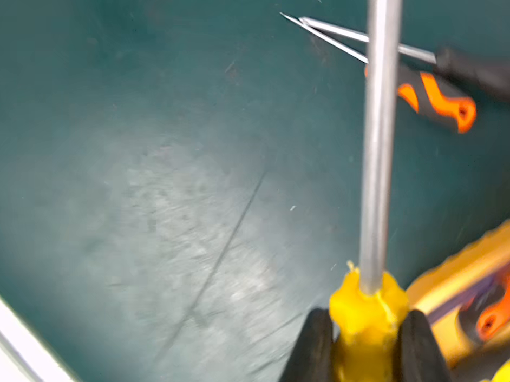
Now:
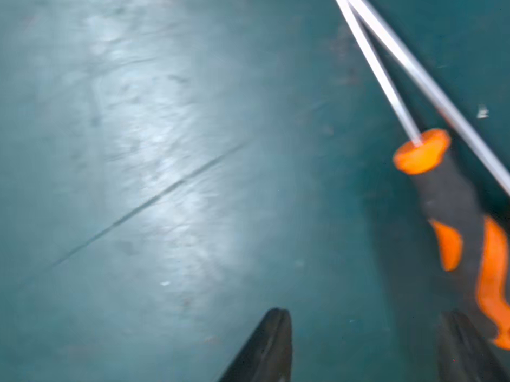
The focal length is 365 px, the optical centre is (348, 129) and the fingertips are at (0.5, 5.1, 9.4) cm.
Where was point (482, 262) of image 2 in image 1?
[422, 87]
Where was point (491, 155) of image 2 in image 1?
[409, 47]
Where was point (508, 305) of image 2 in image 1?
[449, 100]
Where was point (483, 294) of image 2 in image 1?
[435, 105]
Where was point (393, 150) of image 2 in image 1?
[362, 74]
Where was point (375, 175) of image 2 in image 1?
[362, 92]
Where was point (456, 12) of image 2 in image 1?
[356, 0]
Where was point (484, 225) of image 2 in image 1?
[420, 76]
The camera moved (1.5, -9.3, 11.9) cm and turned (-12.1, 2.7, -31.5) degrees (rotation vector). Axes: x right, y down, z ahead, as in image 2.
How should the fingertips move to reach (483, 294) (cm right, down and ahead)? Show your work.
Same point in image 1: (435, 105)
Lens distortion: small
With the camera's turn undone = (435, 105) rotated by (12.1, -2.7, 31.5) degrees = (440, 76)
Parallax in y = 76 - 294 = -218 px
Pixels from centre = 76 - 129 = -53 px
Depth = (focal length * move down - pixels from centre * move ahead) / parallax = (365 * (-9.3) - (-53) * 11.9) / (-218) = (-3394.5 - (-630.7)) / (-218) = -2763.8 / (-218) = 12.7 cm
Right of the camera ≈ 4.7 cm
Down from the camera ≈ 5.4 cm
Offset = (right, down, depth) - fingertips = (4.7, 5.4, 12.7) - (0.5, 5.1, 9.4) = (4.2, 0.3, 3.3) cm
Between the fingers? no
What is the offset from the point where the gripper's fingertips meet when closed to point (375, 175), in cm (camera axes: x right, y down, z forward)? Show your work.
Same point in image 1: (362, 92)
Lens distortion: small
With the camera's turn undone = (362, 92) rotated by (12.1, -2.7, 31.5) degrees = (385, 24)
Parallax in y = 24 - 175 = -151 px
Pixels from centre = 24 - 129 = -105 px
Depth = (focal length * move down - pixels from centre * move ahead) / parallax = (365 * (-9.3) - (-105) * 11.9) / (-151) = (-3394.5 - (-1249.5)) / (-151) = -2145 / (-151) = 14.2 cm
Right of the camera = (x - centre x) * depth / focal length = (375 - 348) * 14.2 / 365 = 1.1 cm
Down from the camera = (y - centre y) * depth / focal length = (175 - 129) * 14.2 / 365 = 1.8 cm
Offset = (right, down, depth) - fingertips = (1.1, 1.8, 14.2) - (0.5, 5.1, 9.4) = (0.6, -3.3, 4.8) cm
Between the fingers? no
